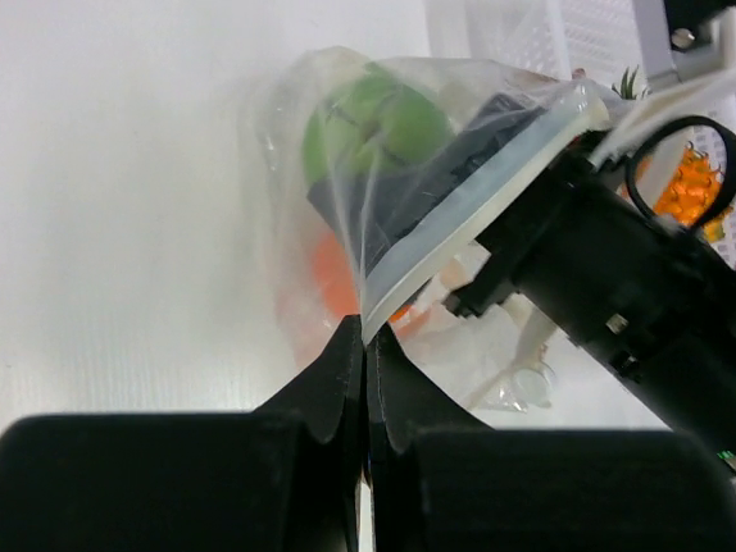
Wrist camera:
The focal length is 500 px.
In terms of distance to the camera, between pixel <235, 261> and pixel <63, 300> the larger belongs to pixel <235, 261>.
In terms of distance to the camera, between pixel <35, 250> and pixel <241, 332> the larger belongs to pixel <241, 332>.
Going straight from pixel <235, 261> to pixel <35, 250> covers 111 mm.
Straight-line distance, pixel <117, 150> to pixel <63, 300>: 95 mm.
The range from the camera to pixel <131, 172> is 301 mm.
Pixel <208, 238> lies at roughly 319 mm from the camera.
